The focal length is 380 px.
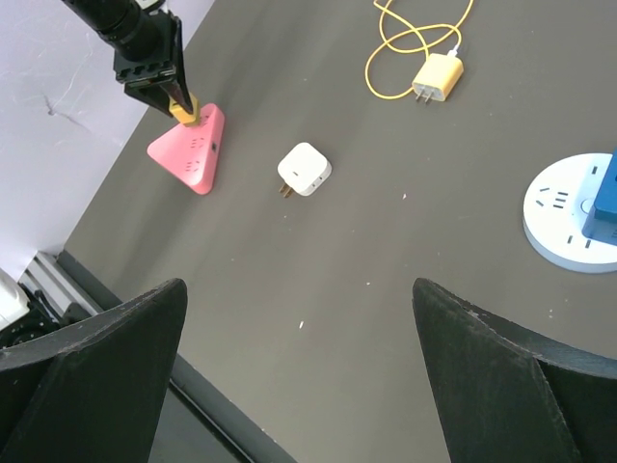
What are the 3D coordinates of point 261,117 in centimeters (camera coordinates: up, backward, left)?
(18.2, -58.6, 7.2)

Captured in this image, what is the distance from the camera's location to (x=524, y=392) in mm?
74

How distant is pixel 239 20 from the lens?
71.5 cm

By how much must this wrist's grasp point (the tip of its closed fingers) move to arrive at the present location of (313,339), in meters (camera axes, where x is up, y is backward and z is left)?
(-0.095, -0.268, -0.010)

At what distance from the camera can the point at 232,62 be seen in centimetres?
67.6

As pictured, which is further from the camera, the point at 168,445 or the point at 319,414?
the point at 168,445

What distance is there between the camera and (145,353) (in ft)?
0.36

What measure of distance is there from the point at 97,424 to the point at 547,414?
0.307 feet

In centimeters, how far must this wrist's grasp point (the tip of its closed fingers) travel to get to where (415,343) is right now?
25.7

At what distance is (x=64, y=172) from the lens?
29.54 inches

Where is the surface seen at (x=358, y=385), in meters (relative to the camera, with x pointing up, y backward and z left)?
(-0.151, -0.377, -0.050)

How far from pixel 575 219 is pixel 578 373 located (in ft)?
1.02

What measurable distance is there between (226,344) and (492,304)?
30.6 cm

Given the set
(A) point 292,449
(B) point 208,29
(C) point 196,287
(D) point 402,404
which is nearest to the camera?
(D) point 402,404

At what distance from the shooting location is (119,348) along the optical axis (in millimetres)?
94

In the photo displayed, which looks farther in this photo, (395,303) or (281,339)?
(281,339)

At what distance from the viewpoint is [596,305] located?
1.018ft

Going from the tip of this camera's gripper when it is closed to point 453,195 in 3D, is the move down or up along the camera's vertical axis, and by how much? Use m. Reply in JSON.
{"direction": "up", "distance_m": 0.062}

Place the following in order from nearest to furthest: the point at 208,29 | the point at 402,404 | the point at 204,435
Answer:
the point at 402,404, the point at 204,435, the point at 208,29

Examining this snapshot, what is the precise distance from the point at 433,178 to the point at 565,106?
14.5 centimetres

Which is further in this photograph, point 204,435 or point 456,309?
point 204,435

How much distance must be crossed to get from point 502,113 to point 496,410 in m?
0.40

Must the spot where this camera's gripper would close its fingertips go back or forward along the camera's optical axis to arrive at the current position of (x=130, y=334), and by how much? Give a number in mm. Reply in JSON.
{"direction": "back", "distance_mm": 48}

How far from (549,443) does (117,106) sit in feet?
2.93

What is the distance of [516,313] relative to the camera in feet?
1.10

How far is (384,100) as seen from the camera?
1.598ft

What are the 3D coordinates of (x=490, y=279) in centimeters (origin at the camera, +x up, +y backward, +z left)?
(-4.2, -35.5, -17.2)
